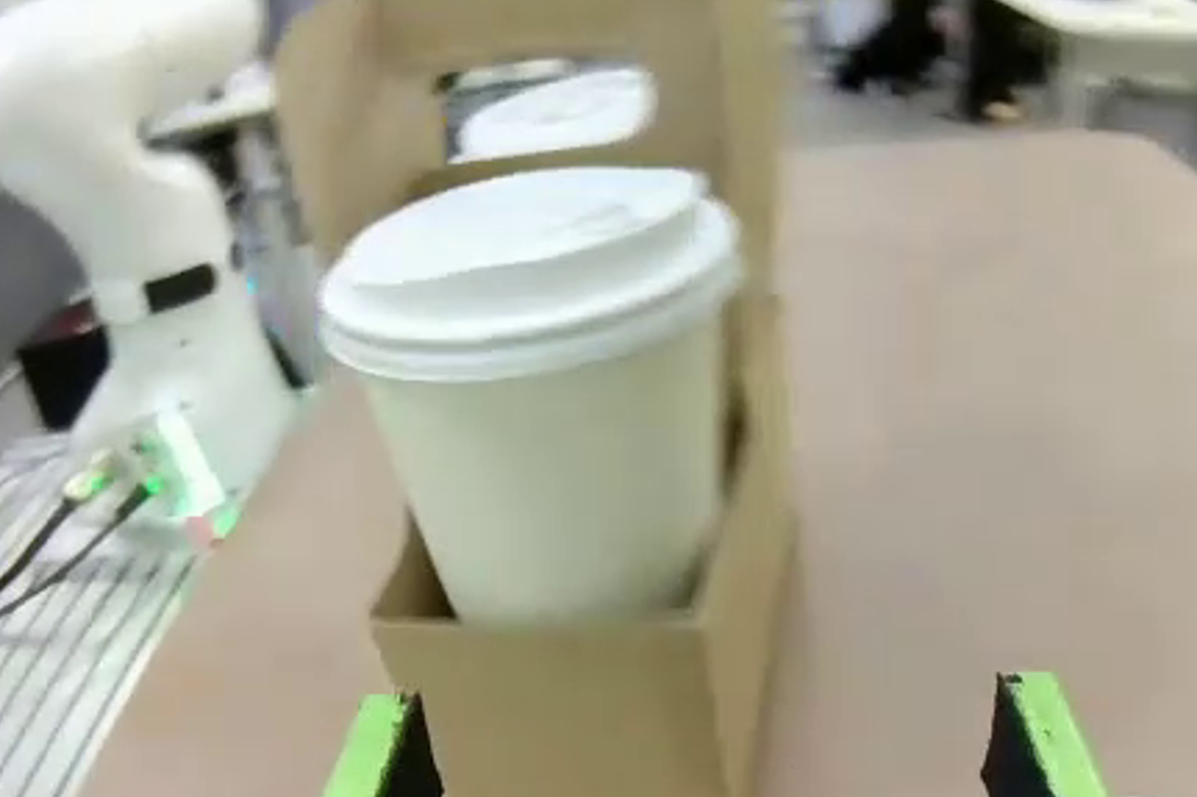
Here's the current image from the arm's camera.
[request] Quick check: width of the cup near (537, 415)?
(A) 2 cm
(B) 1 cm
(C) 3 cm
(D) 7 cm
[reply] D
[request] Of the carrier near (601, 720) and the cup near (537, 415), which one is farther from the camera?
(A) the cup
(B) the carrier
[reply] B
